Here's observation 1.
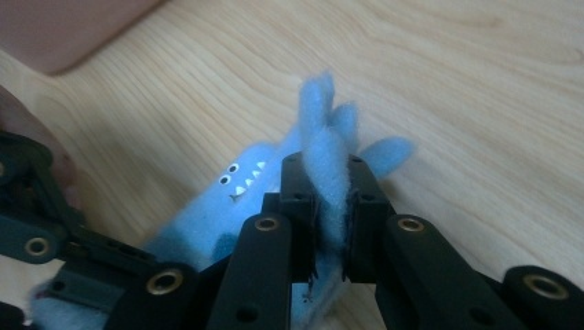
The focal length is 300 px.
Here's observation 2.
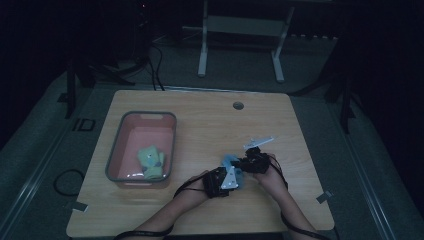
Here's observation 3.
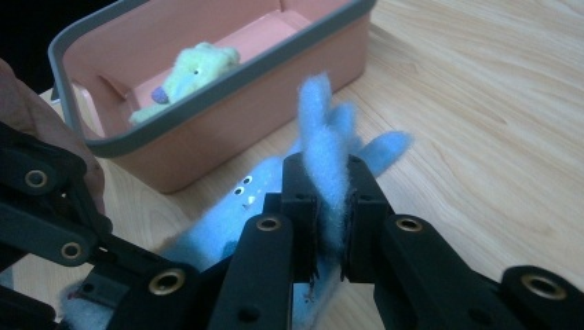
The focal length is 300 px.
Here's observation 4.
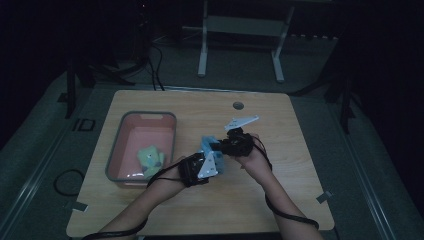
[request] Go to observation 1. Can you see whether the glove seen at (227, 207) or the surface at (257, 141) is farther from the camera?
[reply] The surface at (257, 141).
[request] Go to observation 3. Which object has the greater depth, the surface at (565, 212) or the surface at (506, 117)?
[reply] The surface at (506, 117).
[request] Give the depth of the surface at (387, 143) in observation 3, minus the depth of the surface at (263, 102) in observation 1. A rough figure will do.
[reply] -44 mm.
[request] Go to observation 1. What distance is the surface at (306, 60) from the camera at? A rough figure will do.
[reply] 177 mm.
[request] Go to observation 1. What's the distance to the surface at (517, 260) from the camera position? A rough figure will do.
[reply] 112 mm.
